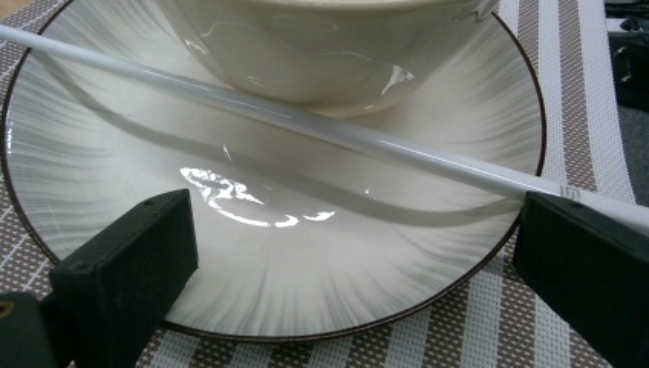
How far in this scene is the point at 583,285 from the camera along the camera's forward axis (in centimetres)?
6.9

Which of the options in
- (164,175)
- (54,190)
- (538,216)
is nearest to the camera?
(538,216)

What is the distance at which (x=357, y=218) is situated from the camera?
0.382ft

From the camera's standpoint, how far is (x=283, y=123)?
0.346 feet

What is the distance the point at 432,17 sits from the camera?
2.87 inches

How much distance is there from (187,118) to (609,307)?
141mm

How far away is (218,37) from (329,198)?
64mm

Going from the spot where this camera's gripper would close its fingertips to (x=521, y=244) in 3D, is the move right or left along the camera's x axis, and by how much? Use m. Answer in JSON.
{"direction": "right", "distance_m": 0.041}

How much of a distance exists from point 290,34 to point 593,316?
3.43 inches

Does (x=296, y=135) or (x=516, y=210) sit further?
(x=296, y=135)

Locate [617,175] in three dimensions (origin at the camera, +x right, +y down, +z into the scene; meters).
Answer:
(0.123, -0.003, 0.139)

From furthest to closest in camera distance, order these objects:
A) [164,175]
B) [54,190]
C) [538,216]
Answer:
[164,175]
[54,190]
[538,216]

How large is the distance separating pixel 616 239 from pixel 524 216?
2.0 centimetres

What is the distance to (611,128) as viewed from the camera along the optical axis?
15.1 centimetres

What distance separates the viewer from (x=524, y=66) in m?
0.123

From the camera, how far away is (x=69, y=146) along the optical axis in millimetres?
113

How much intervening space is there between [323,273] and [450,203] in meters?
0.050

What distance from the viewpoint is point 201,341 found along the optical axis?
0.103 m

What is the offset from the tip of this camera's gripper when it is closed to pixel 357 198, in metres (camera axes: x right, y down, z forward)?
(0.003, -0.001, 0.008)

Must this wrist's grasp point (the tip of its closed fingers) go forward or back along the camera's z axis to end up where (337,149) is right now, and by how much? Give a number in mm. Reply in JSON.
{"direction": "forward", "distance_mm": 18}

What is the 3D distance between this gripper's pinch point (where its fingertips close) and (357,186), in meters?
0.013

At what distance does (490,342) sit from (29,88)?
0.567ft

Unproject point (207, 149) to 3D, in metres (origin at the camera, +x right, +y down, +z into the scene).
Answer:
(-0.045, -0.013, 0.129)

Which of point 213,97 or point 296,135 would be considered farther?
point 296,135

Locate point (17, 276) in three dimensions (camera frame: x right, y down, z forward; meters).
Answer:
(-0.102, 0.031, 0.110)

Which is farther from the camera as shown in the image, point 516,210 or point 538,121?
point 538,121

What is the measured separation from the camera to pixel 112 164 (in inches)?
4.68
